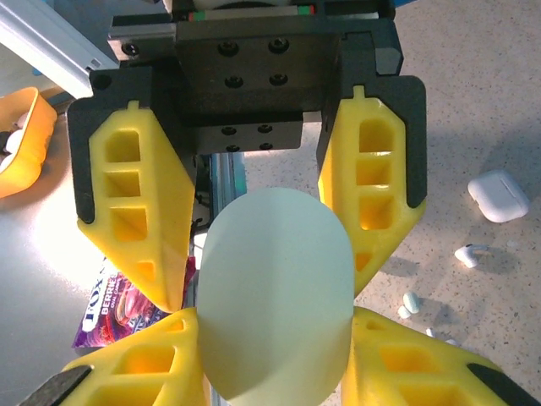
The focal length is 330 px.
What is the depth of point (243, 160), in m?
0.512
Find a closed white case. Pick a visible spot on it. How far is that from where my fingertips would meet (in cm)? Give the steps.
Where the fingertips would meet: pixel (276, 329), depth ≈ 9.3 cm
Closed white case: pixel (498, 194), depth ≈ 35.1 cm
Ahead = object depth - fingertip depth = 35.1 - 9.3 = 25.8 cm
Right of the fingertips ≈ 24.1 cm
Down from the fingertips ≈ -4.7 cm
Straight-line distance = √(ahead² + right² + down²) = √(25.8² + 24.1² + (-4.7)²) = 35.6 cm
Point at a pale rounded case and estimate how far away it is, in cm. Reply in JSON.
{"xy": [275, 296], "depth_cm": 8.3}
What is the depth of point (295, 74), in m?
0.117
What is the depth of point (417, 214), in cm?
9.8
